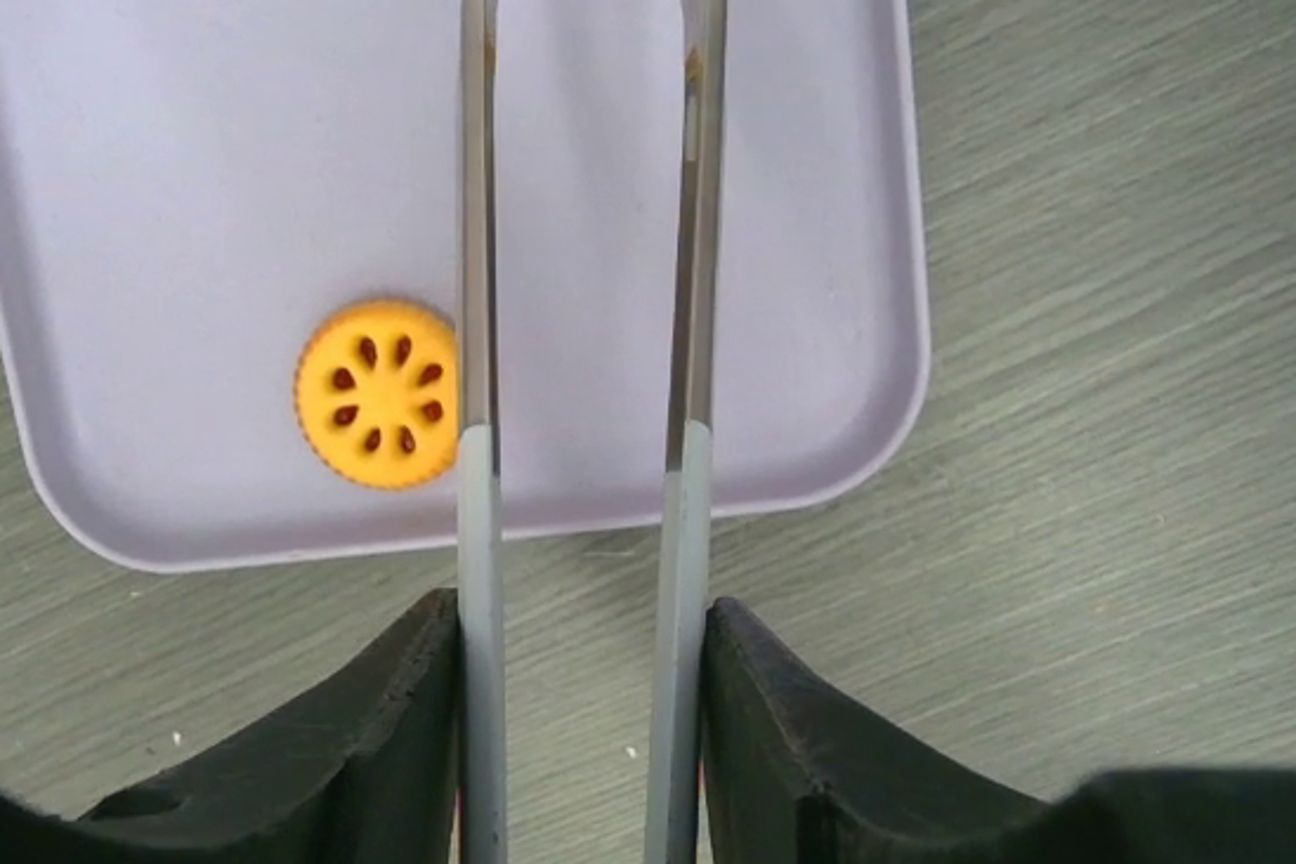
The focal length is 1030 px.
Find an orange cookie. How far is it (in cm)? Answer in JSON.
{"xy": [376, 397], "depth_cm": 24.7}
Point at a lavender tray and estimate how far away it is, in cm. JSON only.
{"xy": [201, 128], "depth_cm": 24.6}
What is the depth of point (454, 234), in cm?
24.5
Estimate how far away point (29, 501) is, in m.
0.27
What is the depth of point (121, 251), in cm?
25.3
